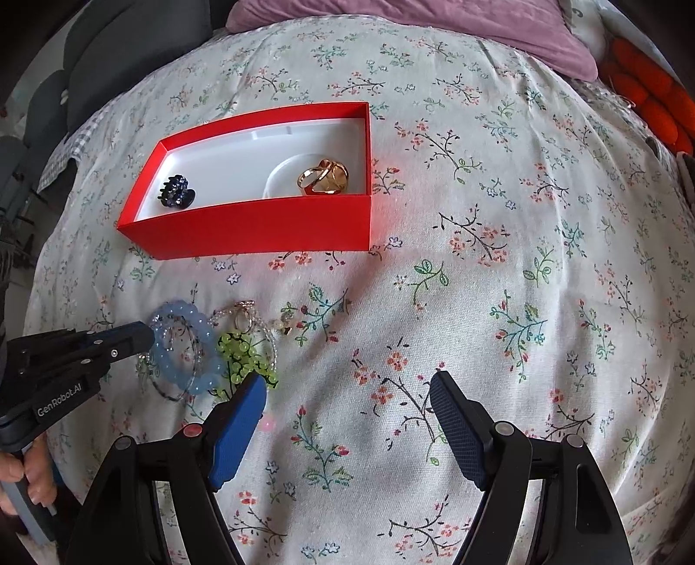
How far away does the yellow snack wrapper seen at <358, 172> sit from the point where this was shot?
Not in this picture.
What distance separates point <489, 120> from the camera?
19.3 cm.
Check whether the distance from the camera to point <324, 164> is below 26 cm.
Yep.
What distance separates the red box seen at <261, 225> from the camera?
14.2 cm.
